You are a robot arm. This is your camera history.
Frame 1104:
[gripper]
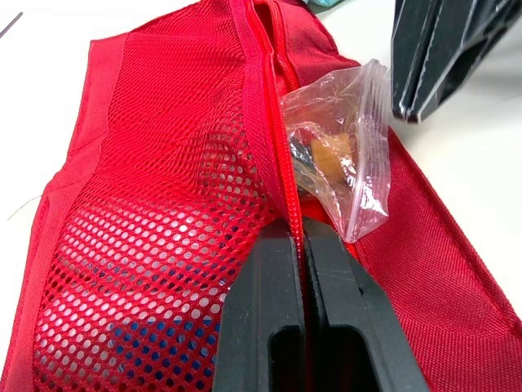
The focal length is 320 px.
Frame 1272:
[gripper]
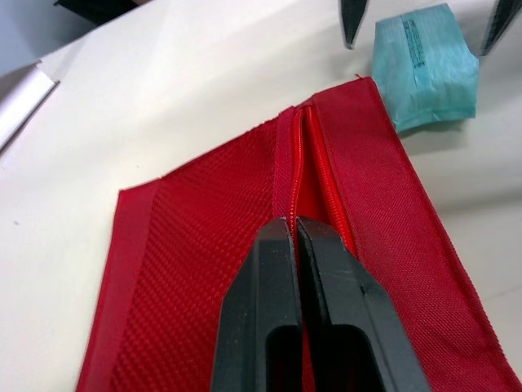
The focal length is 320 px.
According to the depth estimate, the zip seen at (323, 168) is twelve centimetres from the camera.
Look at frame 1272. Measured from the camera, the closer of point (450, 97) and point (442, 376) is point (442, 376).
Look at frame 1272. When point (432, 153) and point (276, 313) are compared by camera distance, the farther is point (432, 153).
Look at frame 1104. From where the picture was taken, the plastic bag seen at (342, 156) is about eleven centimetres away.
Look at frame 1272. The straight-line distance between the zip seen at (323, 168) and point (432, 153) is seven centimetres.
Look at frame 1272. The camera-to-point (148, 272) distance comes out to sixteen centimetres.
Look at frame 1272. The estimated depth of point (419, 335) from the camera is nine centimetres.
